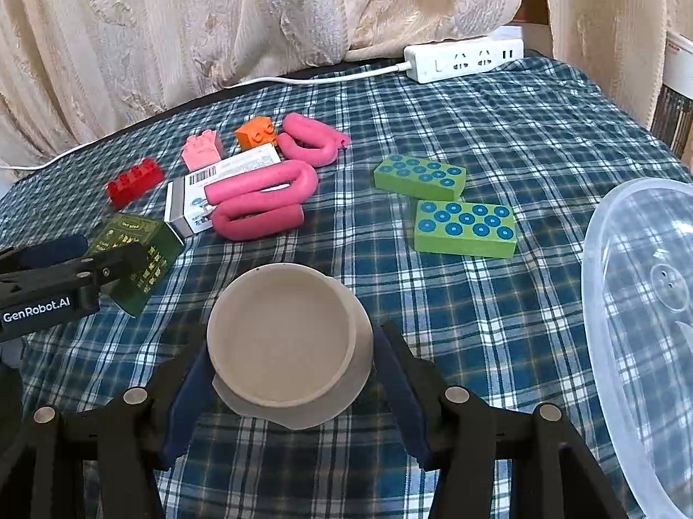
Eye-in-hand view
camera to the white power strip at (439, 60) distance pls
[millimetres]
The depth is 336 mm.

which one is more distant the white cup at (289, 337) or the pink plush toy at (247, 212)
The pink plush toy lies farther out.

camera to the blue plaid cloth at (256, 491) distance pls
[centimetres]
It's about 11.5 cm away.

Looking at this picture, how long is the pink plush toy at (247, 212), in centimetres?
Approximately 7.6 cm.

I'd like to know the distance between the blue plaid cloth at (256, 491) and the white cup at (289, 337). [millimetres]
Around 80 mm.

